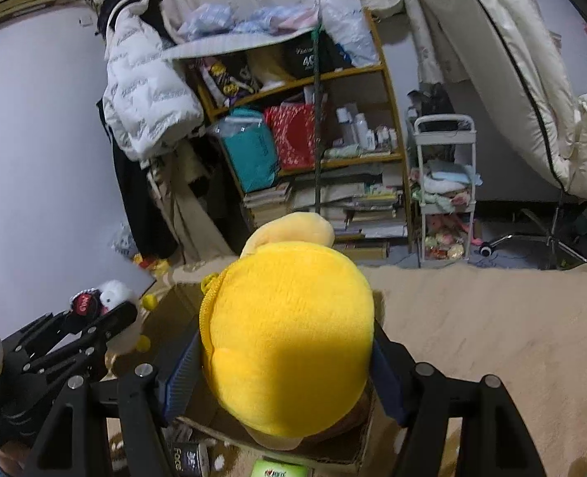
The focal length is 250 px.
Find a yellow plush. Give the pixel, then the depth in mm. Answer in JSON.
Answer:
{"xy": [289, 342], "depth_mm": 85}

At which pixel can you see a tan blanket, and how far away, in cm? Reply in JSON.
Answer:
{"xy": [491, 329], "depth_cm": 23.1}

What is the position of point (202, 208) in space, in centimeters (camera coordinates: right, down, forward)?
(-39.4, -13.4, 105.7)

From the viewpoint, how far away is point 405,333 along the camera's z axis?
27.7 cm

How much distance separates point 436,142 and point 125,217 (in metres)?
1.338

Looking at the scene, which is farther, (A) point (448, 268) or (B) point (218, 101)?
(B) point (218, 101)

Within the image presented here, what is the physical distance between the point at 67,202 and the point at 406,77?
5.146 ft

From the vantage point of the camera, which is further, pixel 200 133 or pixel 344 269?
pixel 200 133

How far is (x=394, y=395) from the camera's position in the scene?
0.214ft

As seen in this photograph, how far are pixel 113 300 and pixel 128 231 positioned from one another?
1083 mm

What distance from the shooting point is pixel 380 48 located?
0.608m

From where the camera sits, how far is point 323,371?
0.084m

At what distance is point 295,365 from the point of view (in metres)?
0.084

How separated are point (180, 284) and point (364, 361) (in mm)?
258

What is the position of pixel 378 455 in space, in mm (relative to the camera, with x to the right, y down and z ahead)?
(83, 201, 164)

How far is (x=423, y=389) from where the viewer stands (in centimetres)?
6.1

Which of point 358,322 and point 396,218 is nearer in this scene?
point 358,322

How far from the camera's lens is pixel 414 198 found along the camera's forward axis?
75.8 centimetres

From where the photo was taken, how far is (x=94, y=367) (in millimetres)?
99
